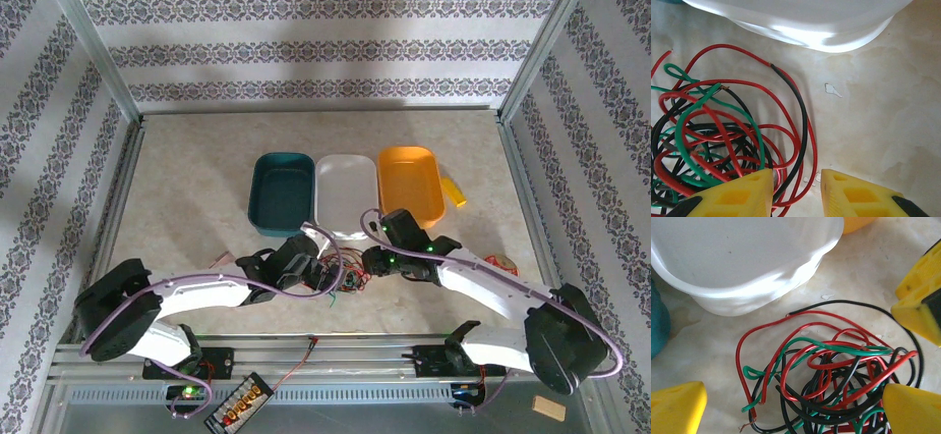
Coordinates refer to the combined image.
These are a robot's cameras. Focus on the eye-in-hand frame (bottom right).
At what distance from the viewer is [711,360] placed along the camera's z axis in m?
0.162

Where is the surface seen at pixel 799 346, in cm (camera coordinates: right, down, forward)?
(0.7, 1.9, 17.8)

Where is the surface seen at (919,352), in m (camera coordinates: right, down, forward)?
(0.136, 0.027, 0.190)

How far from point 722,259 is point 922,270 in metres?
0.192

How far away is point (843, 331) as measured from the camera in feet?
0.591

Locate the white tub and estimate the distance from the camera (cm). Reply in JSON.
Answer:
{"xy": [742, 262], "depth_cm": 20.2}

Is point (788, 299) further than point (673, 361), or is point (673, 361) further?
point (788, 299)

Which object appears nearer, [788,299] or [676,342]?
[676,342]

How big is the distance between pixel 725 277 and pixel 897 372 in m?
0.207

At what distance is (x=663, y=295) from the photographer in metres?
0.179

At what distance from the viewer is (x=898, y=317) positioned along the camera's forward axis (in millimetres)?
128

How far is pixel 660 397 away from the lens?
0.242 ft

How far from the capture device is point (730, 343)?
170 mm

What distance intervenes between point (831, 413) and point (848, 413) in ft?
0.035

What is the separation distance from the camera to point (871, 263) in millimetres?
232

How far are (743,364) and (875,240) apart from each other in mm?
242

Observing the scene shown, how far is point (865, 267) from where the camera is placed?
228 mm

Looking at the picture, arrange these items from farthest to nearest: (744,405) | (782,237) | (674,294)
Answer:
(782,237) → (674,294) → (744,405)
